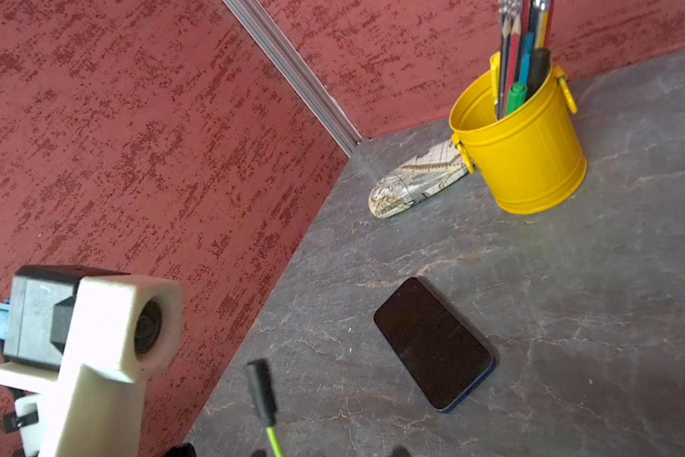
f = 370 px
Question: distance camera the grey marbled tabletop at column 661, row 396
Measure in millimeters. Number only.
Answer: 247

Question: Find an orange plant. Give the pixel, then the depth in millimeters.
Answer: not in the image

